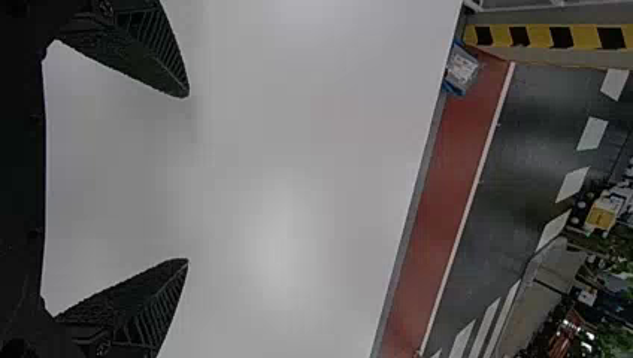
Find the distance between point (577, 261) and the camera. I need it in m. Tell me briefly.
Estimated at 8.35 m.
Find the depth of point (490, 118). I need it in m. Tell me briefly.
Roughly 2.52 m from the viewpoint.
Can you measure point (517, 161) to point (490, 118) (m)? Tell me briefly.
~1.16 m
